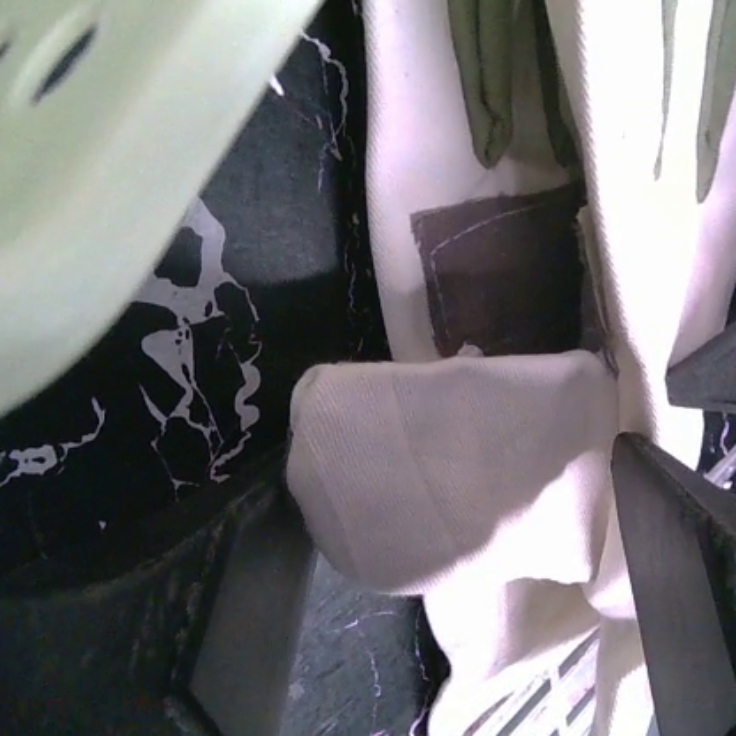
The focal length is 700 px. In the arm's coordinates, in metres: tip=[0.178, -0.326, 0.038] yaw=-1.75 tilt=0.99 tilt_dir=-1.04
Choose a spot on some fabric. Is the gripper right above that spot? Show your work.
Fabric: pixel (448, 476)
Going straight down, the gripper lands at: (469, 446)
Gap right in the image ~ -0.013 m
Gap up in the image ~ 0.001 m
Image right, in the arm's axes = (cos(yaw), sin(yaw)) = (cos(-1.75), sin(-1.75)) = (-0.178, -0.984)
Image up, in the arm's axes = (-sin(yaw), cos(yaw)) = (0.984, -0.178)
Move = gap right * image right + gap up * image up = -0.013 * (-0.178, -0.984) + 0.001 * (0.984, -0.178) = (0.003, 0.013) m
Target = tip + move = (0.178, -0.326) + (0.003, 0.013) = (0.181, -0.313) m
Distance to move = sqrt(0.003**2 + 0.013**2) = 0.013 m
Lined up (within 0.02 m)? 0.013 < 0.02, so yes
